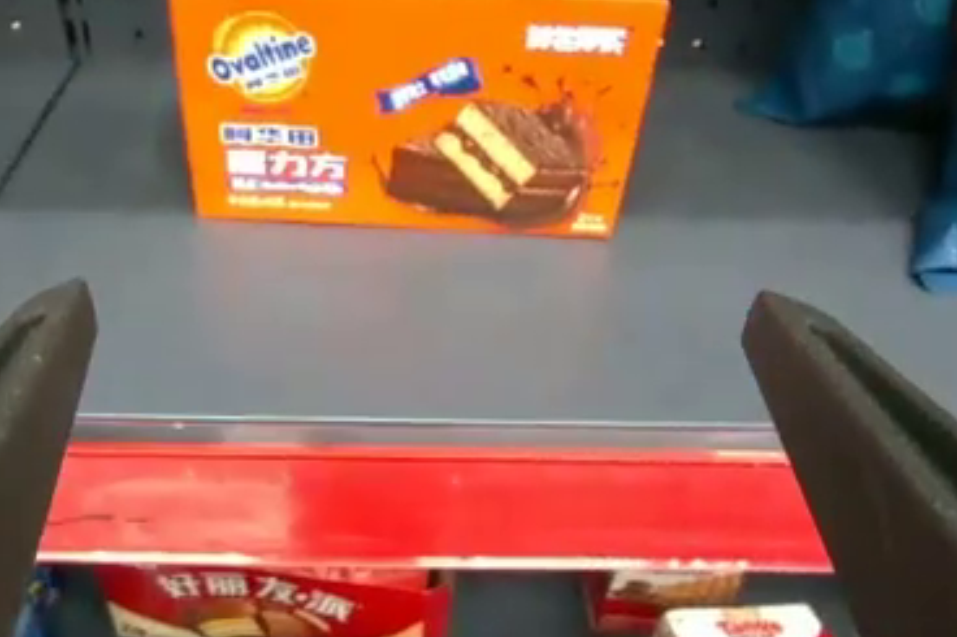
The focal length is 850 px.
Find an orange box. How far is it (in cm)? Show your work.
Location: (412, 87)
Edge pixels: (179, 83), (644, 100)
Size in the image = √((644 - 179)² + (100 - 83)²) = 465 px
Physical size ≈ 17.5 cm
Distance from the camera = focal length × physical size / size in the image = 850 × 17.5 / 465 = 32.0 cm
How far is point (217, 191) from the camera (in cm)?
34.5
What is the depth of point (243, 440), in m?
0.272
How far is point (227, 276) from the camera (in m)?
0.324
